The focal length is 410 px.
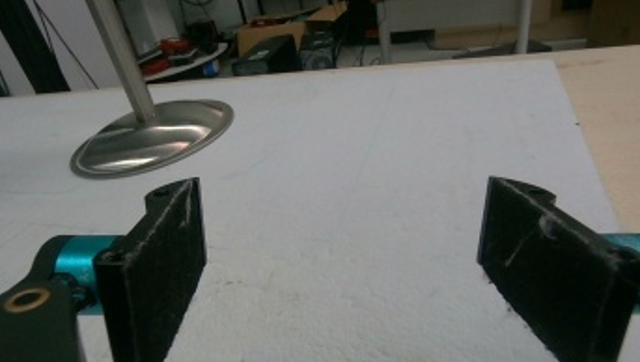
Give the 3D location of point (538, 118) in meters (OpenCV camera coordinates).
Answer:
(0.141, -0.040, 0.269)

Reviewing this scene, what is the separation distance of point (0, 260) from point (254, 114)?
0.701ft

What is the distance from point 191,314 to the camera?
0.570 ft

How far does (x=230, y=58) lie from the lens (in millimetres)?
2923

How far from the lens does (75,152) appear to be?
0.352 metres

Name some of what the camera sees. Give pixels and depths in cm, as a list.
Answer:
- white mat (372, 152): 26.9 cm

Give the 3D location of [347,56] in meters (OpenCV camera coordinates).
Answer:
(0.153, -0.692, 2.287)

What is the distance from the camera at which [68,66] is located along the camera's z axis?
1297 mm

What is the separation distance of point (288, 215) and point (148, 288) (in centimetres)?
15.3

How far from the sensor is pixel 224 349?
0.156 metres

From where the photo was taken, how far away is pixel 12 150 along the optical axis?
0.400 metres

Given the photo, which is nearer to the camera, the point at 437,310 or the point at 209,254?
the point at 437,310

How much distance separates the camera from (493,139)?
256 millimetres

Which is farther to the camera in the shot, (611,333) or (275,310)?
(275,310)

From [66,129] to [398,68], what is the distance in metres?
0.355

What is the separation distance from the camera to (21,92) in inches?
49.14

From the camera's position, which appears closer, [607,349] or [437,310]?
[607,349]

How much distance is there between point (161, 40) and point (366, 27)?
4.606 ft
